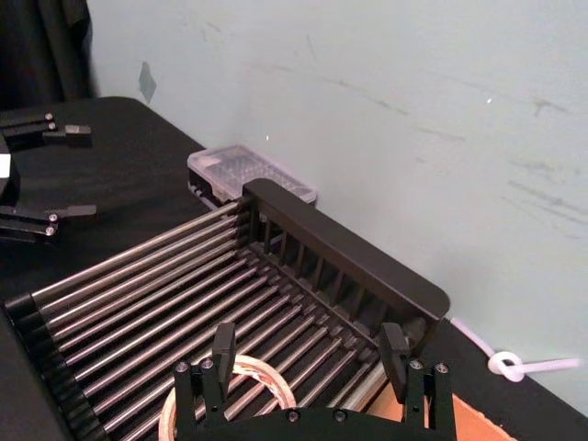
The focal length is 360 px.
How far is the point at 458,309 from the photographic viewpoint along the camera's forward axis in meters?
0.351

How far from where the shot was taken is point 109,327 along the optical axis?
303 millimetres

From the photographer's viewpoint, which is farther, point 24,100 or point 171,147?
point 24,100

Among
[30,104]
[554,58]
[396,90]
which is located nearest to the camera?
[554,58]

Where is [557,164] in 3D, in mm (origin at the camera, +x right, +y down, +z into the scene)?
(181, -42, 248)

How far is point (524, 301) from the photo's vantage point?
0.300 m

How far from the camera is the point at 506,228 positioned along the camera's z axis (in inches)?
11.39

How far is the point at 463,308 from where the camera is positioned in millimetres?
347

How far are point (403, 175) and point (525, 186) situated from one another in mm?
104

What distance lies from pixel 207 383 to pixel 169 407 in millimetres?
122

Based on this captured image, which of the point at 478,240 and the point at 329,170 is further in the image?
the point at 329,170

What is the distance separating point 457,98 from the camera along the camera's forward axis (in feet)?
0.923

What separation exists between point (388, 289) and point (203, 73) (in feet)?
1.424

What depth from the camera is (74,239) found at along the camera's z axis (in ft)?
1.306

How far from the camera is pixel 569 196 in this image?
9.83 inches

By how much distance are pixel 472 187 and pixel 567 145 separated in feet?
0.234

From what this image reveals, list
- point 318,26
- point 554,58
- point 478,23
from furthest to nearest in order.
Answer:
point 318,26 → point 478,23 → point 554,58

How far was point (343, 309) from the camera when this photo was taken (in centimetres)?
33.8

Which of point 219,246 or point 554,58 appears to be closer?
point 554,58

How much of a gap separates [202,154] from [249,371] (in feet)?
0.990

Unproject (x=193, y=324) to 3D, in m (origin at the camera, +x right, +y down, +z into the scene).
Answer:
(-0.089, 0.085, 0.311)

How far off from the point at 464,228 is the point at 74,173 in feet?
1.635

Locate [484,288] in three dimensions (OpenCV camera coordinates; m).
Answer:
(0.169, 0.056, 0.323)
